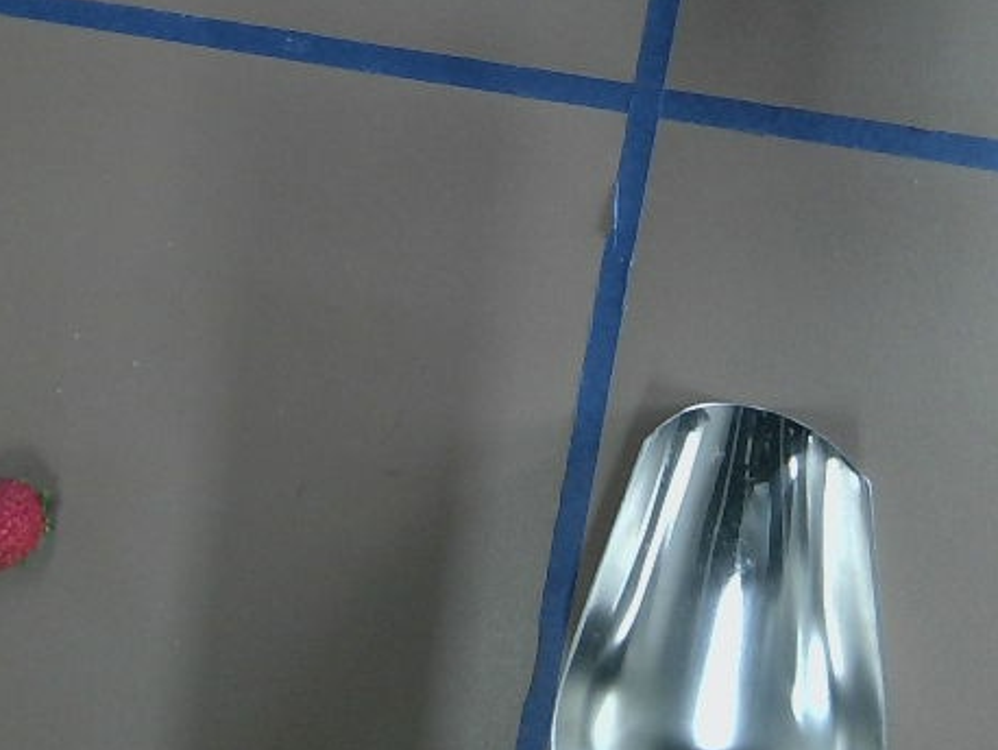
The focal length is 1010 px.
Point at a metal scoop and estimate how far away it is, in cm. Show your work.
Pixel: (722, 622)
Edge pixels: (587, 598), (877, 598)
Apparent size = 877 - 587 = 290 px
Physical size: about 9.1 cm
Distance = focal length * physical size / apparent size = 1010 * 9.1 / 290 = 31.7 cm
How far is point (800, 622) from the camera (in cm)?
31.2
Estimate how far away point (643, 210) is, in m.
0.334
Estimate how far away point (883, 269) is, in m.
0.328
